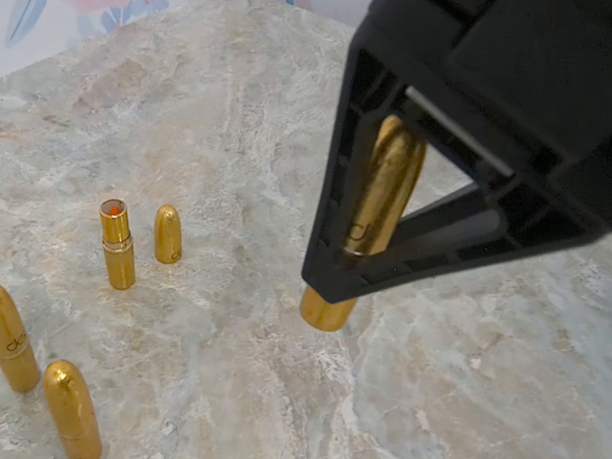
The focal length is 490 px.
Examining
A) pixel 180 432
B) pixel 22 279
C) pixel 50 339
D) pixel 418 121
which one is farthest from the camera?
pixel 22 279

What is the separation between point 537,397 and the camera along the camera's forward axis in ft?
1.03

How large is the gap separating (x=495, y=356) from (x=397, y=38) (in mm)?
260

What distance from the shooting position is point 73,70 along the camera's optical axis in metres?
0.50

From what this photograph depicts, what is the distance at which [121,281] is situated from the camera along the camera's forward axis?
30.5cm

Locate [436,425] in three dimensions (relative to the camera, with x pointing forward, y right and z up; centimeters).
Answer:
(28.6, 6.8, -10.2)

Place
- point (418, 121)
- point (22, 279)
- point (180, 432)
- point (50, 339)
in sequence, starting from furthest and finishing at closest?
point (22, 279) → point (50, 339) → point (180, 432) → point (418, 121)

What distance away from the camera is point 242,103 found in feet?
1.62

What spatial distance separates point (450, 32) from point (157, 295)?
253 mm

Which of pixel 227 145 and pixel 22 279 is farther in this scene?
pixel 227 145

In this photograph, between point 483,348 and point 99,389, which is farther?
point 483,348

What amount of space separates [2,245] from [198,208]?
0.15 m

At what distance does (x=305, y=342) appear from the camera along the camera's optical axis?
0.31 meters

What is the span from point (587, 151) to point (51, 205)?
1.162 feet

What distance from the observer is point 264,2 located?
671mm

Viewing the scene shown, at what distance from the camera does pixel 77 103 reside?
1.496 feet

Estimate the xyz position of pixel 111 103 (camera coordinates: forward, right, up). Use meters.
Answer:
(0.463, -0.193, 0.117)

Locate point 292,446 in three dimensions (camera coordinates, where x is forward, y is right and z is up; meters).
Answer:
(0.258, -0.008, -0.109)

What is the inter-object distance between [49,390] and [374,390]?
18.4 centimetres

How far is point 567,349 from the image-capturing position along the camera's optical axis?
34.4 cm

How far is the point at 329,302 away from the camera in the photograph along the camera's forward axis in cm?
17.2

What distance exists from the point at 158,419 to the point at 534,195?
0.684 ft

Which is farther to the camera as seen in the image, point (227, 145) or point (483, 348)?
point (227, 145)
